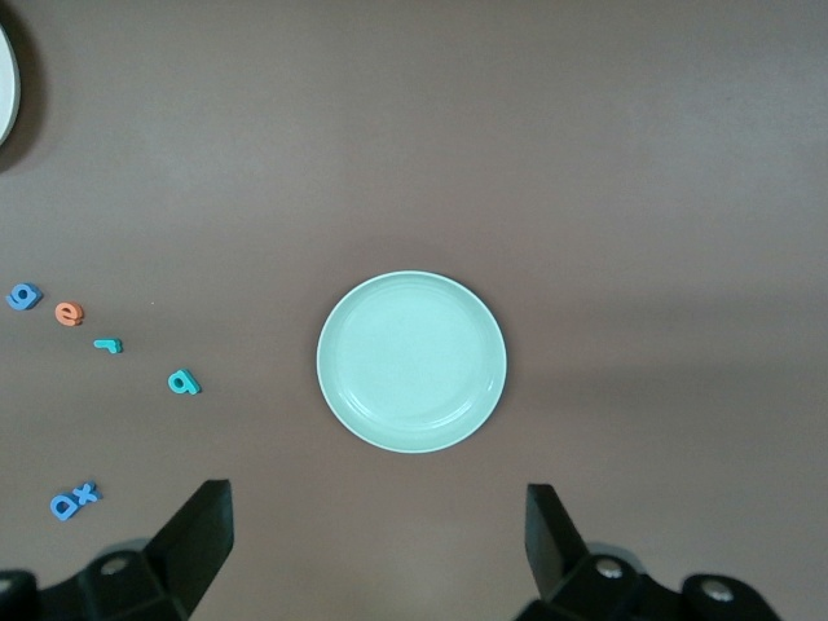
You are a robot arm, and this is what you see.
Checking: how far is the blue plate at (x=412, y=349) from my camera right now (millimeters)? 540 millimeters.
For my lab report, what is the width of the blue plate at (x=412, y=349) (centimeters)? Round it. 20 centimeters.
